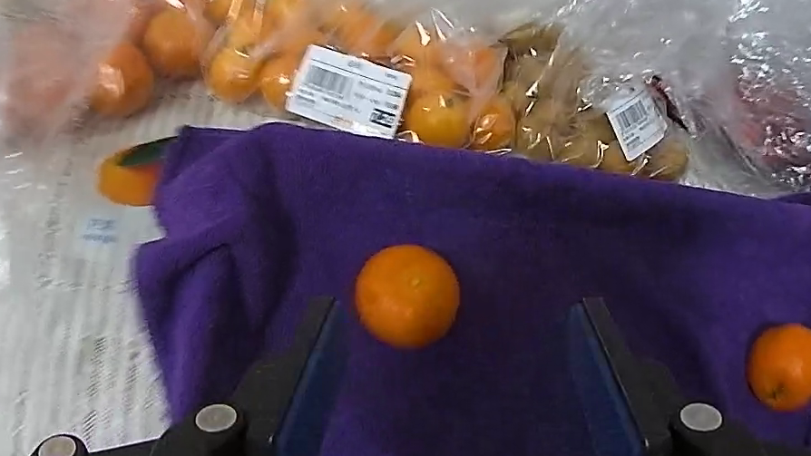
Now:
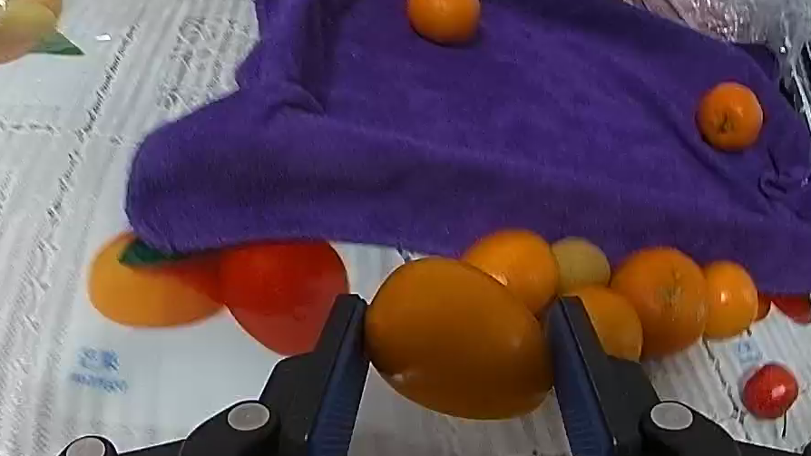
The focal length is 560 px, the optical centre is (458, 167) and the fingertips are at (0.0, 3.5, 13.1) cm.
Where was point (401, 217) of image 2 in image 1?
out of view
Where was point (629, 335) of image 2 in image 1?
out of view
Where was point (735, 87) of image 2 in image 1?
[797, 330]
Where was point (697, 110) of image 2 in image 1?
[747, 360]
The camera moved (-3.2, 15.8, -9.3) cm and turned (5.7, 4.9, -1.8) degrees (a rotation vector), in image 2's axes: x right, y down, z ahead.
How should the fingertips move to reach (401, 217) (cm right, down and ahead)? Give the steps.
In image 1: out of view, so can't triangulate
Depth ≈ 18.8 cm
Right of the camera = (x - centre x) × depth / focal length = (401 - 458) × 18.8 / 560 = -1.9 cm
Down from the camera = (y - centre y) × depth / focal length = (217 - 167) × 18.8 / 560 = 1.7 cm
From the fingertips = (right, down, depth) - fingertips = (-1.9, 1.7, 18.8) - (0.0, 3.5, 13.1) = (-1.9, -1.8, 5.7) cm
Would the fingertips close on that exact spot? no
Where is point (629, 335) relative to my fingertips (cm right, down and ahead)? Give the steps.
In image 1: out of view, so can't triangulate
Depth ≈ 16.8 cm
Right of the camera ≈ 5.5 cm
Down from the camera ≈ 5.4 cm
From the fingertips = (right, down, depth) - fingertips = (5.5, 5.4, 16.8) - (0.0, 3.5, 13.1) = (5.5, 1.9, 3.7) cm
Would the fingertips close on that exact spot? no
